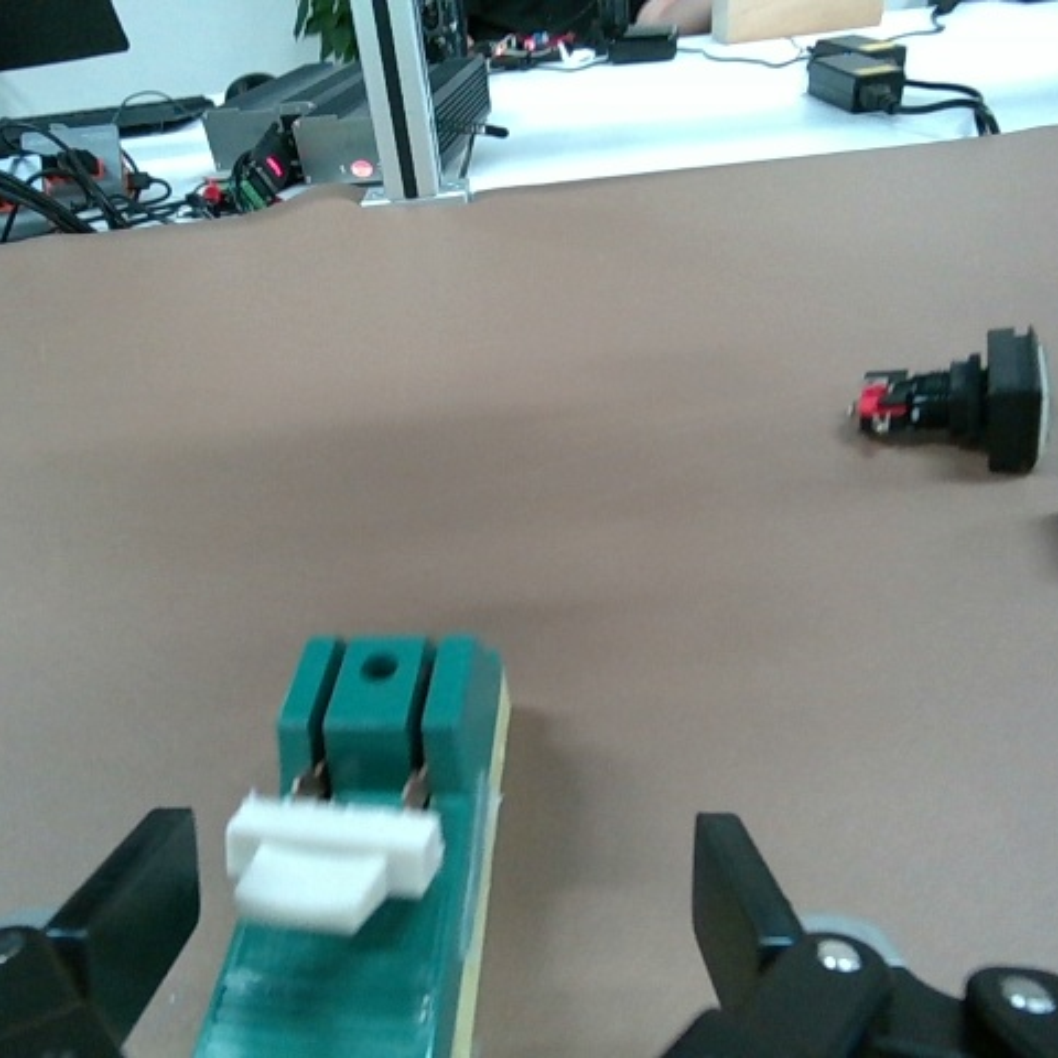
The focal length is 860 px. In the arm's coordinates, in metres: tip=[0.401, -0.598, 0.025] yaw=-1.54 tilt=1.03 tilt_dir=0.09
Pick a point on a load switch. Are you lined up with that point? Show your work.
Load switch: pixel (375, 774)
Where the gripper would land if lowered straight down: (448, 876)
Gap right in the image ≈ -0.015 m
Gap up in the image ≈ 0.022 m
Image right, in the arm's axes = (cos(yaw), sin(yaw)) = (cos(-1.54), sin(-1.54)) = (0.031, -1.000)
Image up, in the arm's axes = (-sin(yaw), cos(yaw)) = (1.000, 0.031)
Move = gap right × image right + gap up × image up = -0.015 × (0.031, -1.000) + 0.022 × (1.000, 0.031) = (0.022, 0.016) m
Goal = tip + move = (0.401, -0.598) + (0.022, 0.016) = (0.423, -0.582) m
Distance to move = √(0.022² + 0.016²) = 0.027 m
Lined up (within 0.02 m)? 0.027 ≥ 0.02, so no
